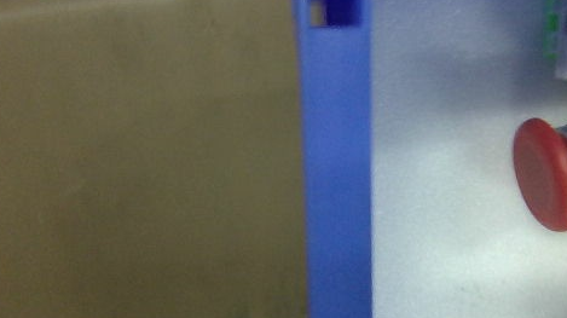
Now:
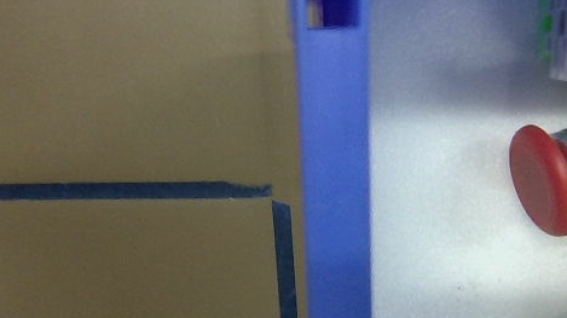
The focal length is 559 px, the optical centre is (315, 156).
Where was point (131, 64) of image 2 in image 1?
out of view
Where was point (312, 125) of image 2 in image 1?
moved
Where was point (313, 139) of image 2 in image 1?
moved
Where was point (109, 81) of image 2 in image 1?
out of view
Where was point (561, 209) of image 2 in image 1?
moved
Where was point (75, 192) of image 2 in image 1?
out of view
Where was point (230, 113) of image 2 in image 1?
out of view
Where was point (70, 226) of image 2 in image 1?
out of view
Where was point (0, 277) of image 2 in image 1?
out of view
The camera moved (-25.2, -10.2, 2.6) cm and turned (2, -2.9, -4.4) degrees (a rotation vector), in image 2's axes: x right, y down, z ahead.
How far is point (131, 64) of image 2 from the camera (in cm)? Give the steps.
In image 1: out of view, so can't triangulate
Estimated depth ≈ 29.3 cm
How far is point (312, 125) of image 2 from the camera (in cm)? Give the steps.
In image 1: it moved, so can't triangulate
Estimated depth ≈ 9.3 cm
